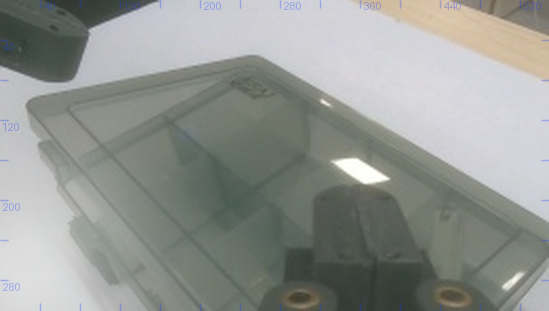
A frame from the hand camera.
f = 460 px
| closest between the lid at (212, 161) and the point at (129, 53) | The lid at (212, 161) |
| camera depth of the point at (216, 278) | 18.8 cm |
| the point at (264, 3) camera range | 44.1 cm |
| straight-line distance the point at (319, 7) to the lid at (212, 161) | 24.5 cm |
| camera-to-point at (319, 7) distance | 42.7 cm |
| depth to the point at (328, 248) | 7.4 cm |
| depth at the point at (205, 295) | 18.2 cm |
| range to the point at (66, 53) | 17.3 cm |
